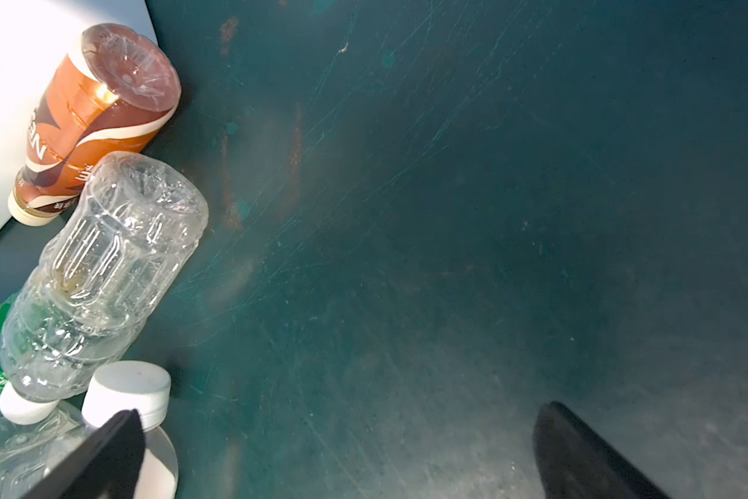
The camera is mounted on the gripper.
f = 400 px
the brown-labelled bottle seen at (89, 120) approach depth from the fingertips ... 0.144 m
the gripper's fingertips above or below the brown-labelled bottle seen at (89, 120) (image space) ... below
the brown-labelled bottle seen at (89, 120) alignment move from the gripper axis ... left by 0.122 m, then up by 0.029 m
